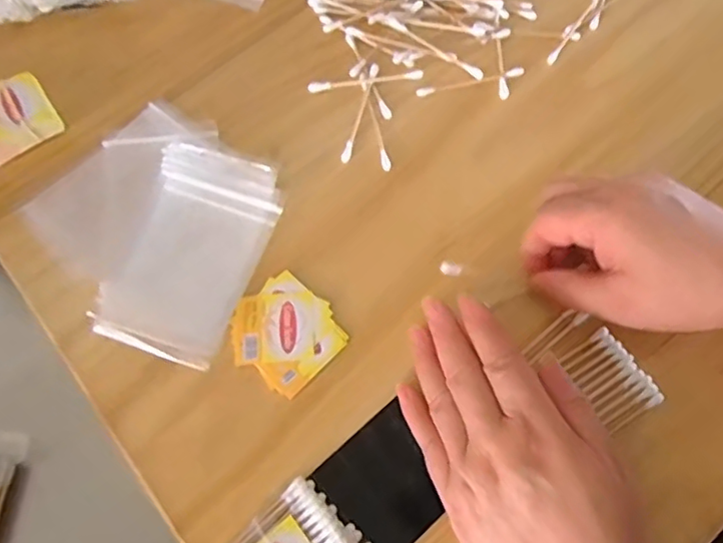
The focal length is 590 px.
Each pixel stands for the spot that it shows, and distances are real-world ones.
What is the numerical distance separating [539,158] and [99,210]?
270mm

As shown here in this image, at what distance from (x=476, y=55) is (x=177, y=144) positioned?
0.198 meters

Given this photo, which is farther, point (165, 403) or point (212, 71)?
point (212, 71)

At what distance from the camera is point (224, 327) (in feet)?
1.114

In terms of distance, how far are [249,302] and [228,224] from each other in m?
0.049

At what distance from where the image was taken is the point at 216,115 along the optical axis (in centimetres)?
38.7

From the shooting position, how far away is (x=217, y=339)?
0.338 meters

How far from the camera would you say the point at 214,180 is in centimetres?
36.4

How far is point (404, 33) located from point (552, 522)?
1.021 ft

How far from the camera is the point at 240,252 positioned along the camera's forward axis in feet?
1.159

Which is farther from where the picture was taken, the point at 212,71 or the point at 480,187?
the point at 212,71

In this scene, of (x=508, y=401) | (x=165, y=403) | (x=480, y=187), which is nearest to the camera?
(x=508, y=401)

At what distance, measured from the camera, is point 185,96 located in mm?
397

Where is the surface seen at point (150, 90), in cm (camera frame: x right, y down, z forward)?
(-13.2, -11.5, 40.1)

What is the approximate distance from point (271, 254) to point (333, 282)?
0.040 metres

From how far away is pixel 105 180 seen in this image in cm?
37.6

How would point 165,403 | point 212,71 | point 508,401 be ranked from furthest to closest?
1. point 212,71
2. point 165,403
3. point 508,401

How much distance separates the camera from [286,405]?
0.320 m

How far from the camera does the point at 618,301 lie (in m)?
0.274

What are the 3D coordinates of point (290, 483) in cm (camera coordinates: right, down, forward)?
(-3.5, 10.8, 30.4)

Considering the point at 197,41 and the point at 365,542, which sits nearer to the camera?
the point at 365,542

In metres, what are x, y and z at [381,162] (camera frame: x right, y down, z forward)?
(0.013, -0.067, 0.371)

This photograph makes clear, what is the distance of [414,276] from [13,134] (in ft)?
0.827
